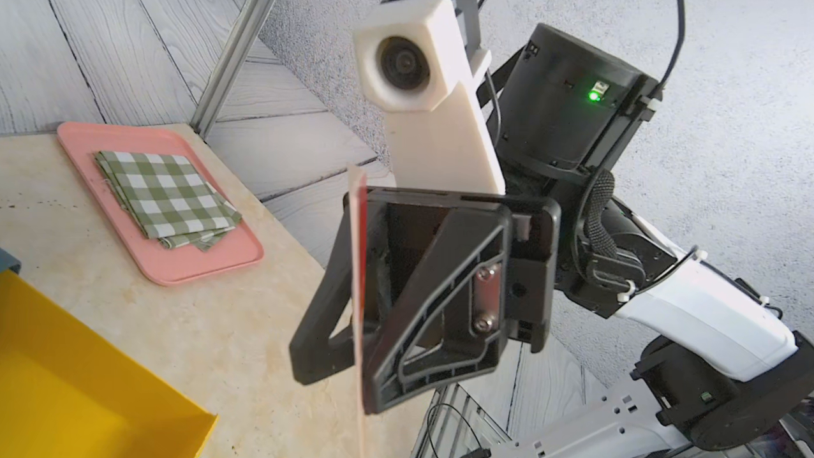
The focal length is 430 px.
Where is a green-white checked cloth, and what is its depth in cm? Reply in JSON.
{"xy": [180, 212], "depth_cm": 67.0}
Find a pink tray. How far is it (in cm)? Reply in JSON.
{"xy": [167, 265], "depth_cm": 60.2}
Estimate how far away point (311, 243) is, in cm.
91.4
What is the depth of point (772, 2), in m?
0.57
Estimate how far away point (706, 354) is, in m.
0.36
